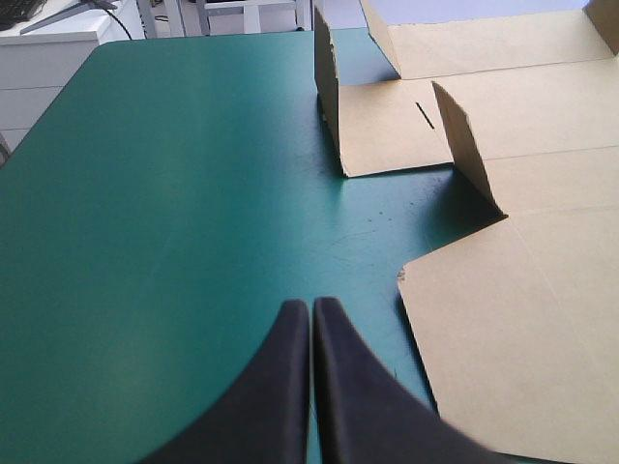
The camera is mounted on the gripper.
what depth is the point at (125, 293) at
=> 348mm
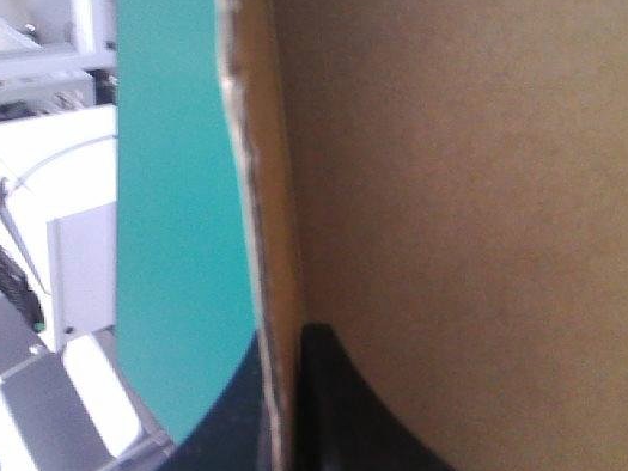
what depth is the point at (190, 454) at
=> 74mm
